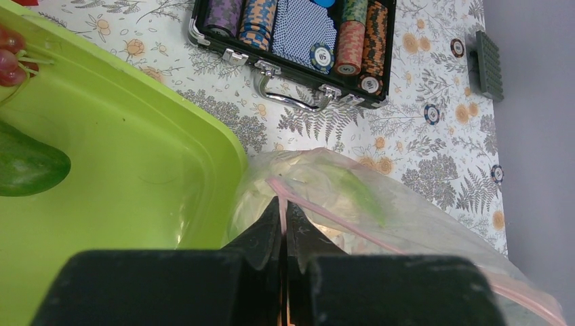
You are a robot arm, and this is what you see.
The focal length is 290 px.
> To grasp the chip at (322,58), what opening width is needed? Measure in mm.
40 millimeters.
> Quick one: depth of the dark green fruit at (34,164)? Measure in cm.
25.2 centimeters.
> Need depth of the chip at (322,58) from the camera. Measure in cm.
41.2 centimeters.
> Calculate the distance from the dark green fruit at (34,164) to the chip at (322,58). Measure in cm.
34.8 centimeters.
